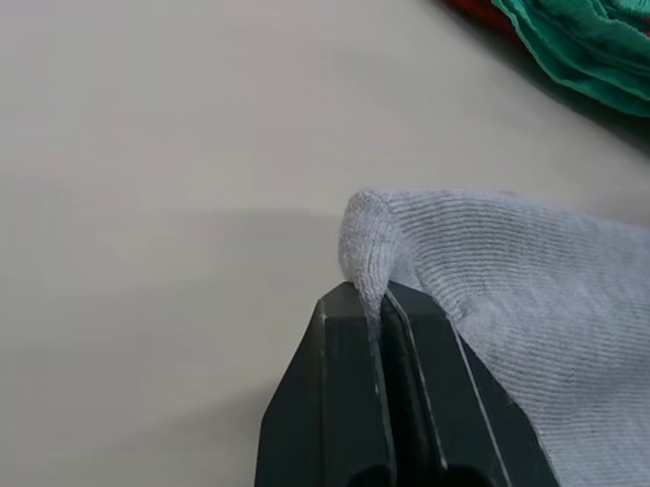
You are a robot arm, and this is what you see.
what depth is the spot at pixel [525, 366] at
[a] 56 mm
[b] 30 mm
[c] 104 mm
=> c
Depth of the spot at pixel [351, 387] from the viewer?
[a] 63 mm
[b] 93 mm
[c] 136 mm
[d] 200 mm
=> a
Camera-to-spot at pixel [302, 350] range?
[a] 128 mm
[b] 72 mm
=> b
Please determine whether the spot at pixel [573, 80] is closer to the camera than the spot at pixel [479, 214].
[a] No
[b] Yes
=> a
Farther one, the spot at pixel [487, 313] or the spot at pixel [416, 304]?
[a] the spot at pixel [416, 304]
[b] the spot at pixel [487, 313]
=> b
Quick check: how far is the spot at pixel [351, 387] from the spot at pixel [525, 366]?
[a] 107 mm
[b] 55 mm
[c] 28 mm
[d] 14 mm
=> b
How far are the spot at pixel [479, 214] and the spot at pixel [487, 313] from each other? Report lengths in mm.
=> 21 mm.
